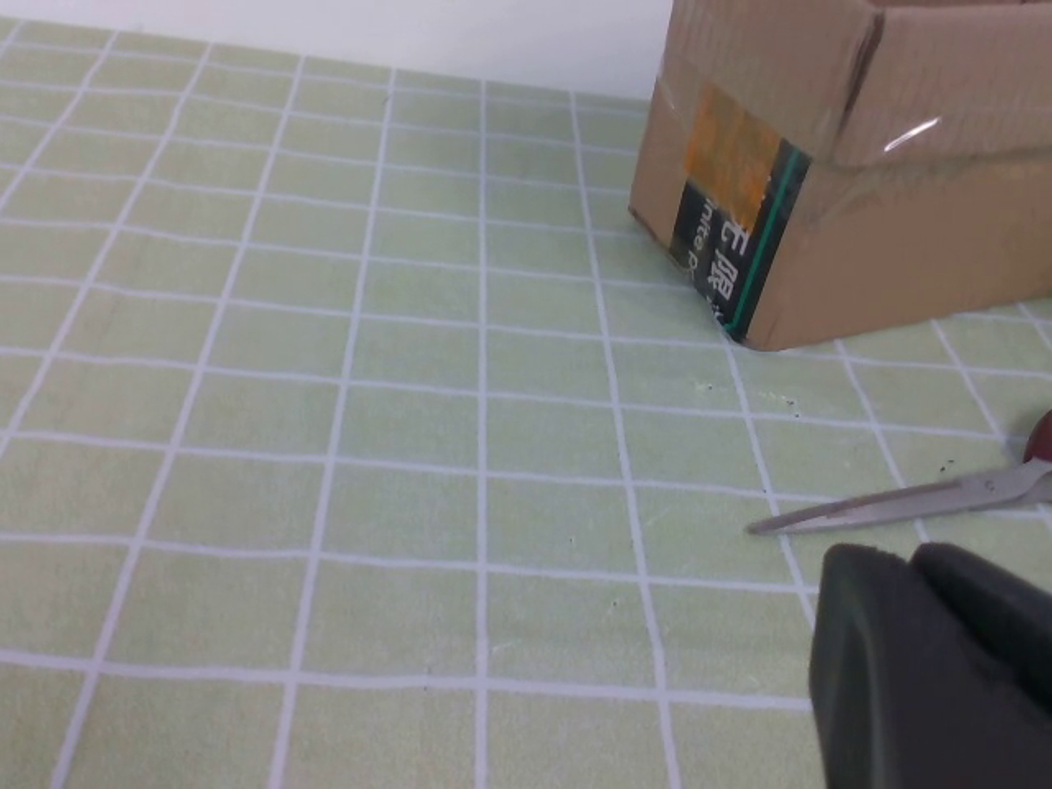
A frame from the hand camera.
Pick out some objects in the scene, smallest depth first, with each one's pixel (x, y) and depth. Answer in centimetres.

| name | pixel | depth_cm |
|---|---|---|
| brown cardboard box | [817, 171] | 33.8 |
| red-handled scissors | [1029, 482] | 34.3 |

